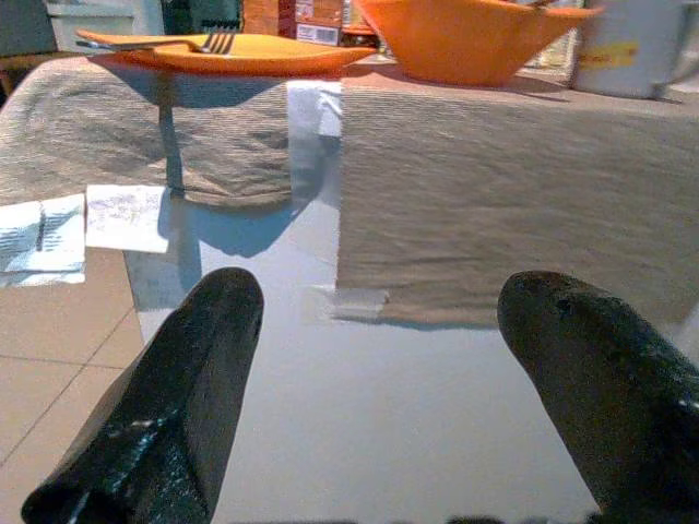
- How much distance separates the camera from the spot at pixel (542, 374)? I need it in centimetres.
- 8.9 cm.
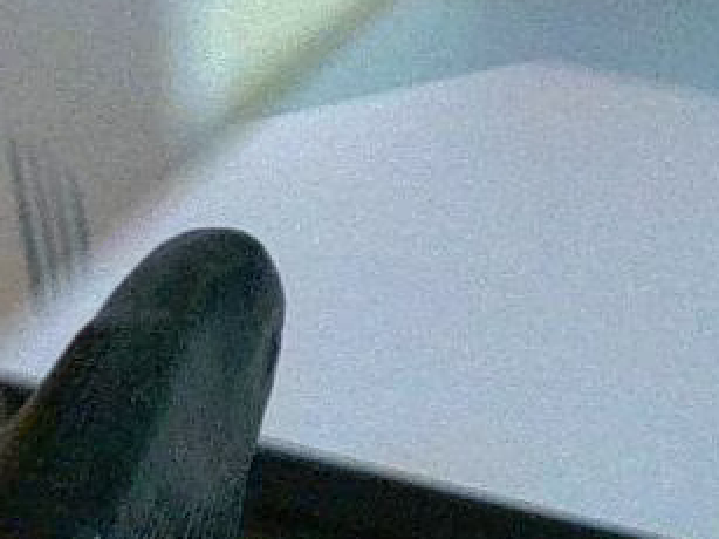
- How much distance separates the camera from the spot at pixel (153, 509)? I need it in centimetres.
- 6.8 cm.
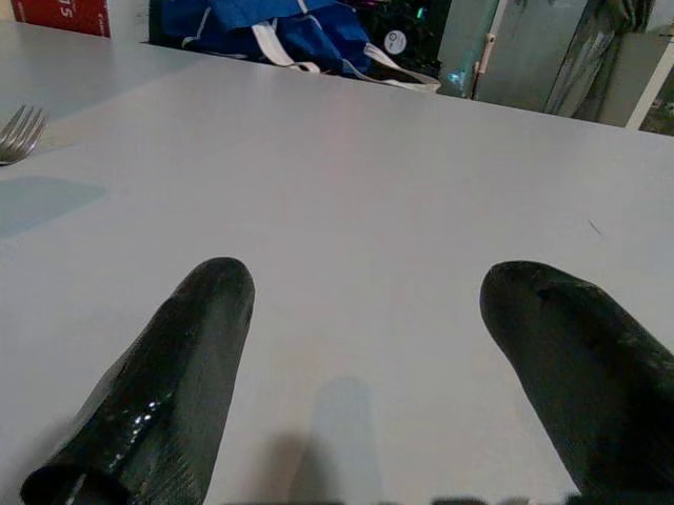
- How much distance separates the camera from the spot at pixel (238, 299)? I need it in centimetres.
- 9.1 cm.
